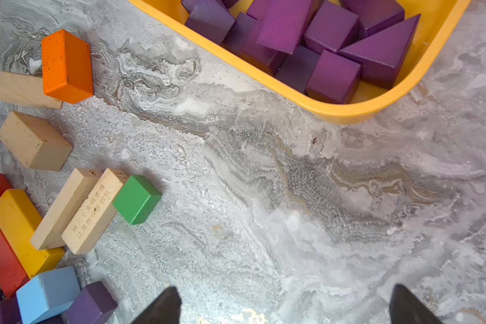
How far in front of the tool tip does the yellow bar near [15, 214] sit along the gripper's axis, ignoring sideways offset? 13.6 cm along the approach axis.
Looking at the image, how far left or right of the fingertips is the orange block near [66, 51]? Best guess: 21.5 cm left.
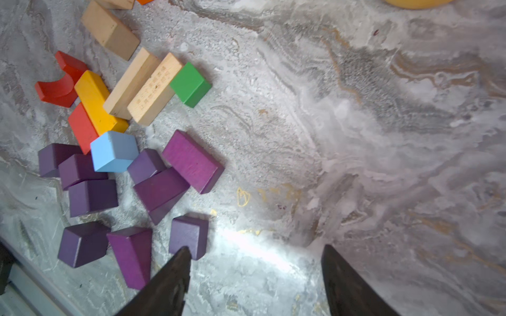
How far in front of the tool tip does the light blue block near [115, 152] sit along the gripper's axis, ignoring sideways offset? 9.6 cm along the approach axis.
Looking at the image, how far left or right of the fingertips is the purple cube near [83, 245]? Best guess: 17.5 cm left.
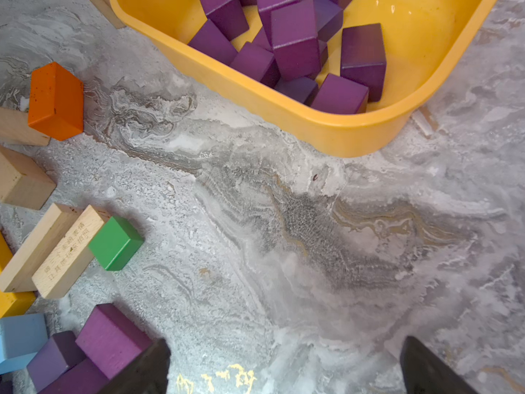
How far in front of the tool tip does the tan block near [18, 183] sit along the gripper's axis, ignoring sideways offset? 13.8 cm along the approach axis.
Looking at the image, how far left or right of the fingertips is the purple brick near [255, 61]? Best guess: 2.0 cm left.
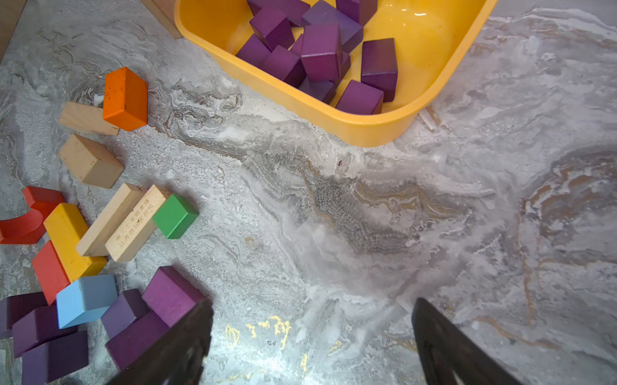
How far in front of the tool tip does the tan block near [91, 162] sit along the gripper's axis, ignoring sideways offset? 15.2 cm along the approach axis.
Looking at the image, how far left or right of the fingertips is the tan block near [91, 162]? Best guess: 23.2 cm left.
